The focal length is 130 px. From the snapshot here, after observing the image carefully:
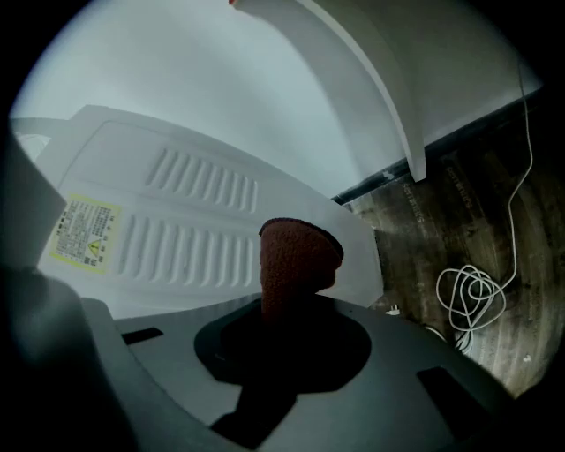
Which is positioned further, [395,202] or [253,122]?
[395,202]

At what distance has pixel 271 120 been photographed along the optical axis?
11.35 inches

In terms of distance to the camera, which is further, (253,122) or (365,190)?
(365,190)

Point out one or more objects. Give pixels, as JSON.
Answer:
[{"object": "coiled cable", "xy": [472, 301]}, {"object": "rust-brown cloth", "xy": [299, 252]}]

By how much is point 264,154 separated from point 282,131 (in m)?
0.10

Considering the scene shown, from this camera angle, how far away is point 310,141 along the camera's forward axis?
1.149 feet

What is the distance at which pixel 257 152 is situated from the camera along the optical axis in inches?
14.97

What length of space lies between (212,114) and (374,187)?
650 millimetres

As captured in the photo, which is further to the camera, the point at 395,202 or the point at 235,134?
the point at 395,202

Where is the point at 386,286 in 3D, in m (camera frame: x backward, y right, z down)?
(-0.421, 0.392, 0.232)

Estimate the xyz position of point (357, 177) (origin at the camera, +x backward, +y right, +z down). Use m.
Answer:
(-0.484, 0.289, -0.199)

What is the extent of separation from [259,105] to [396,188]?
22.53 inches

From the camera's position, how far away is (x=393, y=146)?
0.33 metres

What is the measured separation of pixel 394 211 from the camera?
0.45 m

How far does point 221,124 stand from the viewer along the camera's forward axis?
0.28 metres

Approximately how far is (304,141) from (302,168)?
108mm

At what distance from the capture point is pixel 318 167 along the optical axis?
44.5 centimetres

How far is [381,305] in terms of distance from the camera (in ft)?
1.36
